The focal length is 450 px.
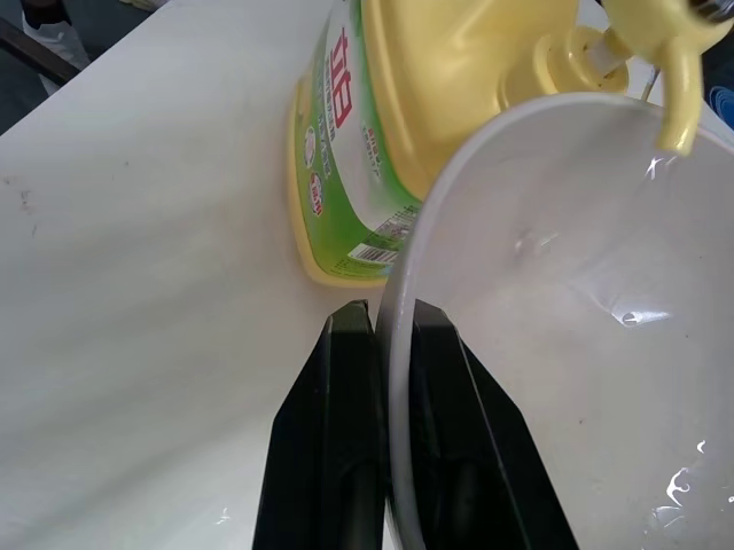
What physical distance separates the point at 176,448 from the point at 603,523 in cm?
18.7

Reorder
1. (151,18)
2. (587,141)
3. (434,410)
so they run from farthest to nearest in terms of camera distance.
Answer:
(151,18) → (587,141) → (434,410)

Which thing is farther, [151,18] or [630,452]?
[151,18]

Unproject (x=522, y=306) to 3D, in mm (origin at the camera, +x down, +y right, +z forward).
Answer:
(10, 49, 138)

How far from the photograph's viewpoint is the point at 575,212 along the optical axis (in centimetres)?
13.1

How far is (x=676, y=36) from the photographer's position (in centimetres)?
10.3

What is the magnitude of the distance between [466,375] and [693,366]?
11.7cm

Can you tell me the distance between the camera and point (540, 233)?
0.434 ft

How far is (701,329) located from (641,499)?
0.182ft

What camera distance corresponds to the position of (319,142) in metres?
0.209

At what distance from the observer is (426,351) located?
7.0 centimetres

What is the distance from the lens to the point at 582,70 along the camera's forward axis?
128mm

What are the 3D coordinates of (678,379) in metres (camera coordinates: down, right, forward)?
(0.033, 0.100, 0.142)

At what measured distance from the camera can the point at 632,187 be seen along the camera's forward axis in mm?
126

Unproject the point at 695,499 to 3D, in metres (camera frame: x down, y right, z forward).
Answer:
(0.067, 0.100, 0.134)

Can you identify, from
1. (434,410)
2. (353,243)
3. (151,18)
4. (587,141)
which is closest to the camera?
(434,410)

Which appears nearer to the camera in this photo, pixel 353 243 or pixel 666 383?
pixel 666 383

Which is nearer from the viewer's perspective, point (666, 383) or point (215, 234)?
point (666, 383)

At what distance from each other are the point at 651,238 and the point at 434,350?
10.3cm

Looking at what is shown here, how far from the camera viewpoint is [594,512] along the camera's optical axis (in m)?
0.129

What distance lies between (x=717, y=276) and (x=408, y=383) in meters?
0.120

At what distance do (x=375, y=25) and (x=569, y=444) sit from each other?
15.3 cm

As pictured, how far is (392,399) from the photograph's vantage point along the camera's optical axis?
2.70 inches
